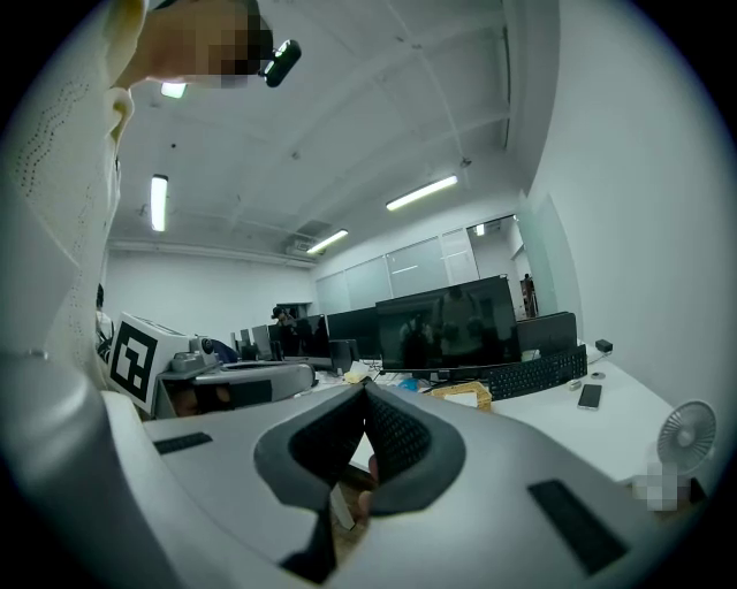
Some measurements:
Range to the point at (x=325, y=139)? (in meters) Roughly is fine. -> About 1.82 meters
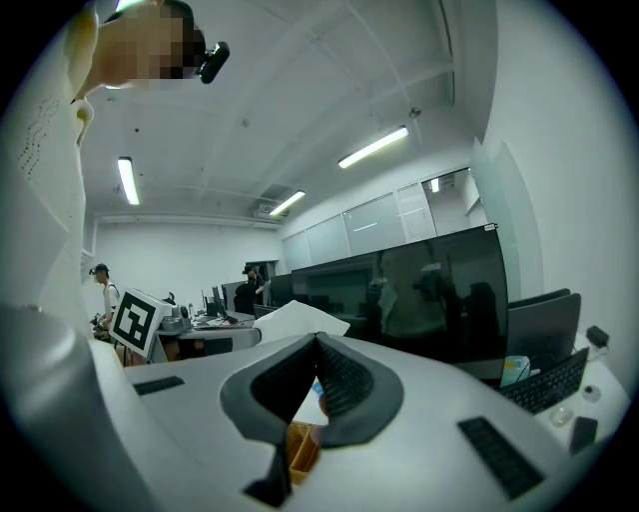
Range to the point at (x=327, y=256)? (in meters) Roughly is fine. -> About 3.40 meters
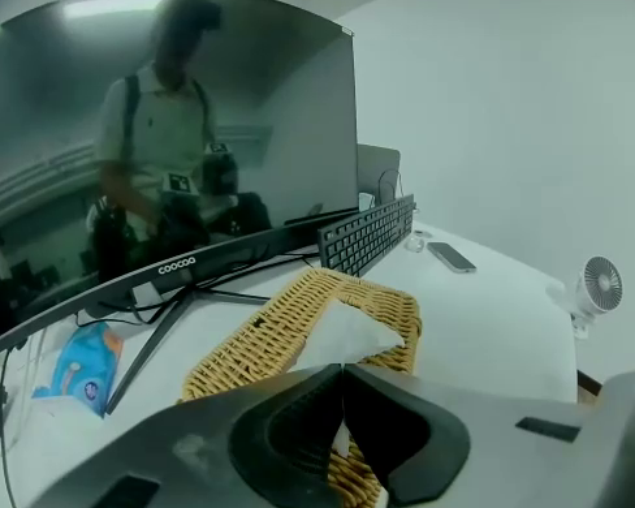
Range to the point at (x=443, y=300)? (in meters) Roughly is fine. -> About 0.30 meters
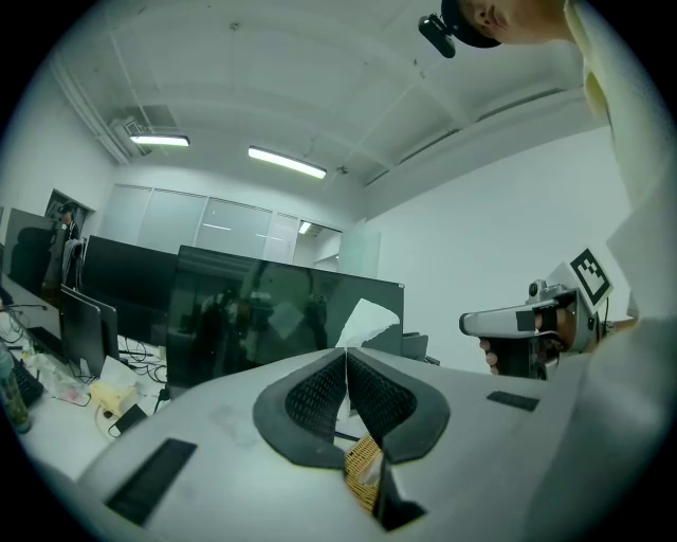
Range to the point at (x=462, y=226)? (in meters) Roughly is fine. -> About 1.34 meters
